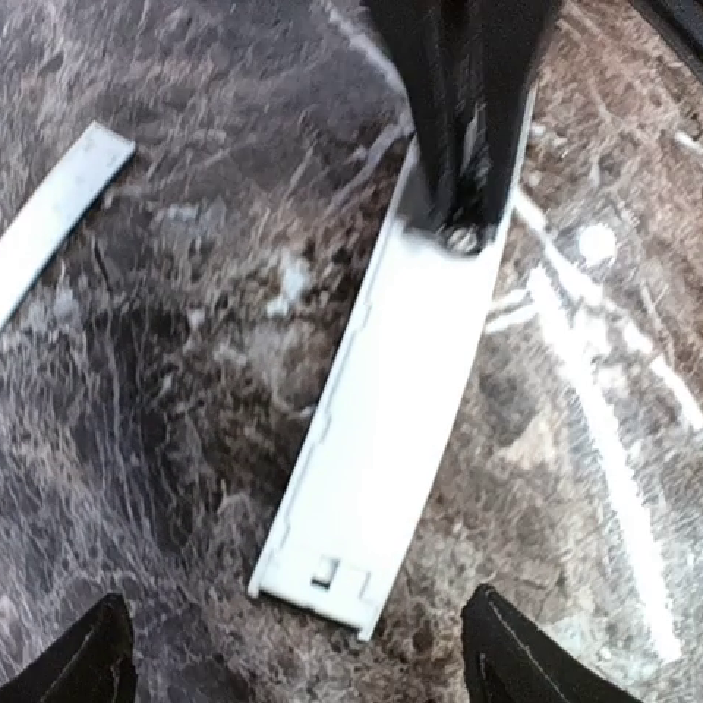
sideways move to the white cover strip at (97, 157) = left by 0.074 m
the white cover strip at (97, 157) offset from the fingertips along pointing direction = 0.121 m
